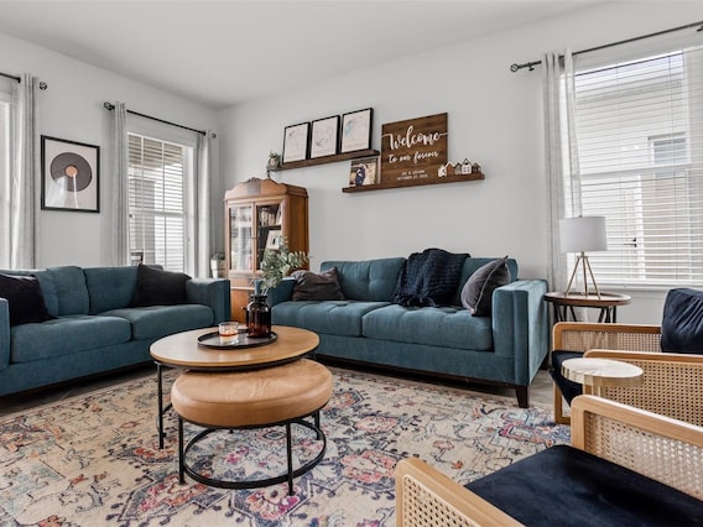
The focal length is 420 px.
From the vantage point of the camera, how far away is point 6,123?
3471 millimetres

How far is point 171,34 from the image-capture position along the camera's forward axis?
351 cm

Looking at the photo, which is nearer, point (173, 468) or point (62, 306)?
point (173, 468)

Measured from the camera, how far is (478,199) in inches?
146

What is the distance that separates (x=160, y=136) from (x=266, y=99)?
130 cm

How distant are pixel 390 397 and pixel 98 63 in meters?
4.12

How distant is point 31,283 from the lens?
277 centimetres

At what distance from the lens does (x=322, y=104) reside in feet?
15.0

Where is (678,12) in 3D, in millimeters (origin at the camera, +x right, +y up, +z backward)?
(2278, 1747, -3016)

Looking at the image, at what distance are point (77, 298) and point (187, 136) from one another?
250 centimetres

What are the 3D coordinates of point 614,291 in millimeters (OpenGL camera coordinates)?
(1998, -212, -3276)

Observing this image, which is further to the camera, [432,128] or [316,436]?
[432,128]

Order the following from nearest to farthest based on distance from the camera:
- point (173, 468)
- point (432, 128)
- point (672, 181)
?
point (173, 468) → point (672, 181) → point (432, 128)

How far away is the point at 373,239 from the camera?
167 inches

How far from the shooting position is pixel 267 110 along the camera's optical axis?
4983 mm

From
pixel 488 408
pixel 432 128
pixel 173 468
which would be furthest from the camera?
pixel 432 128

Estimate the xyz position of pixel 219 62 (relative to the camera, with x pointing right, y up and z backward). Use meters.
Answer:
(-1.30, 1.98, -4.09)

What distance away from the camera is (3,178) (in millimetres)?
3460

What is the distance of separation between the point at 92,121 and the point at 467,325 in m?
3.96

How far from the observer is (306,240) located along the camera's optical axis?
4.63 metres

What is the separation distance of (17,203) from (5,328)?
166cm

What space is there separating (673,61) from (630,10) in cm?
49

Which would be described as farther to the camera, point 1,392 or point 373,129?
point 373,129
